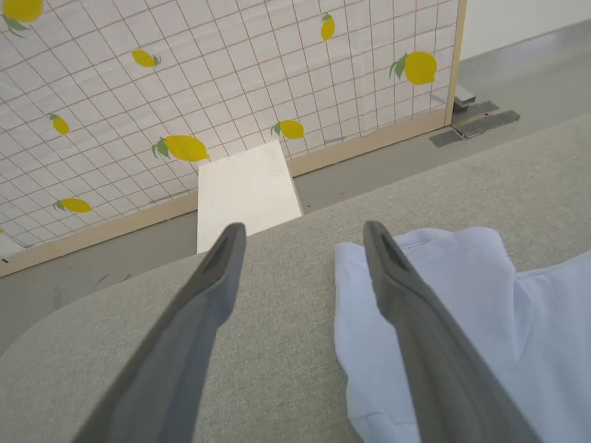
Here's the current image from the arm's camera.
[request] Give me the depth of the spot at (x=335, y=72). In cm, please.
[reply] 65.7
[request] Depth reading at the spot at (x=290, y=120) in cm?
[reply] 72.1
[request] Is it the case that the spot at (x=14, y=32) lies farther from the camera than the spot at (x=263, y=336)? Yes or no?
[reply] Yes
[request] dist the spot at (x=14, y=32) to the spot at (x=5, y=405) in cm?
[reply] 57.7
[request] Not the pixel distance, the real one: how far is the spot at (x=335, y=72) from the spot at (x=519, y=344) in cm?
[reply] 63.1
[request] Report the depth value at the spot at (x=200, y=106). In cm, please.
[reply] 64.6
[request] Of the spot at (x=5, y=405) and the spot at (x=519, y=344), which lies nearer to the camera?
[reply] spot at (x=519, y=344)
[request] What's the distance between the spot at (x=200, y=106) and the spot at (x=263, y=336) in cm?
[reply] 57.1
